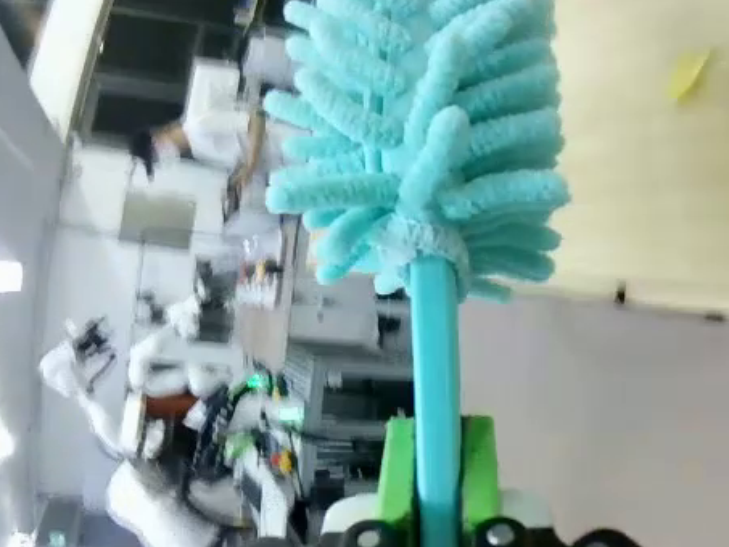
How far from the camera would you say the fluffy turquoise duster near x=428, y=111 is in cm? 12 cm.
